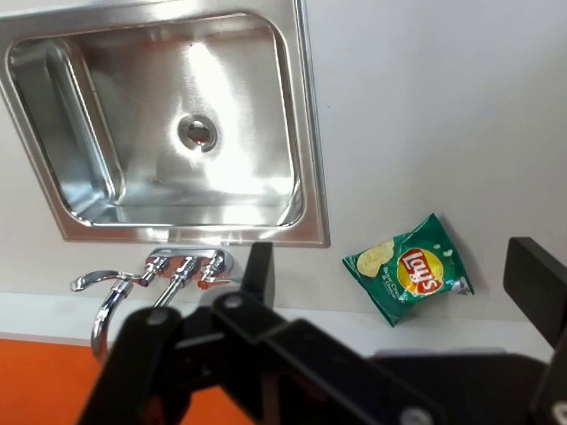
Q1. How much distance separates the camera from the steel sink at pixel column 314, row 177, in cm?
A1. 59.3 cm

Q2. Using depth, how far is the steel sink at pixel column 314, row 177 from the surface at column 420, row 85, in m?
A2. 0.179 m

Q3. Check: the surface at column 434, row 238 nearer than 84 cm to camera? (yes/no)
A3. yes

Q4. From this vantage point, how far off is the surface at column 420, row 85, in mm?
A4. 507 mm

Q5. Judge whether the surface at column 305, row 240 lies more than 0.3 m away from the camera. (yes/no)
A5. yes

